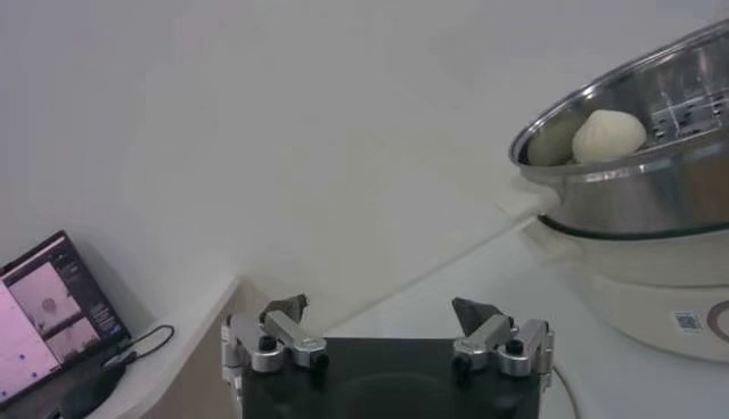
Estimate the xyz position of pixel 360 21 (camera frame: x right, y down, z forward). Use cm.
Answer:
(-0.7, -33.2, 63.8)

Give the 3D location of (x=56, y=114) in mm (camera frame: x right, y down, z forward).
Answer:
(-576, -189, 695)

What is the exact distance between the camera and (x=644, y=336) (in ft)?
1.21

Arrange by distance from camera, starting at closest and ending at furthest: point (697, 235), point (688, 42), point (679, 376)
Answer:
point (697, 235) → point (679, 376) → point (688, 42)

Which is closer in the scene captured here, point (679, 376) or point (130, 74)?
point (679, 376)

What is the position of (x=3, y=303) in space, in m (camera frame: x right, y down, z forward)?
(-0.742, 0.180, 0.768)

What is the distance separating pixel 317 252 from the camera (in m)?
0.75

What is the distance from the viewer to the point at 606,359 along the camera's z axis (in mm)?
398

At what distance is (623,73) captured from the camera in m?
0.46

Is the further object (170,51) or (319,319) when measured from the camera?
(319,319)

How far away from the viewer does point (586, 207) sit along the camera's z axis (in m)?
0.33

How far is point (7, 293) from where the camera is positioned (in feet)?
2.50

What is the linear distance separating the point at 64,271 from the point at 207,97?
0.46m

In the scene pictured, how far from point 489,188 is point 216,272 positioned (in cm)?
56.5

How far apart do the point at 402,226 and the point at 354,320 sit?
0.22m

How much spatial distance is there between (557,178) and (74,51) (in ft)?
2.65

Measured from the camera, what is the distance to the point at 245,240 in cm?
74.7

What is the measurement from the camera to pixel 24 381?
0.80 metres

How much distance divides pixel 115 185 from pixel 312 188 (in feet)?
1.27

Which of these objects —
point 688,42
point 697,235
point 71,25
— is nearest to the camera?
point 697,235

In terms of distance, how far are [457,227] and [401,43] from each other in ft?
1.14

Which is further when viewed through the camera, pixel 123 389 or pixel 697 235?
pixel 123 389

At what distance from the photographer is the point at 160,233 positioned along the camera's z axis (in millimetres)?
749
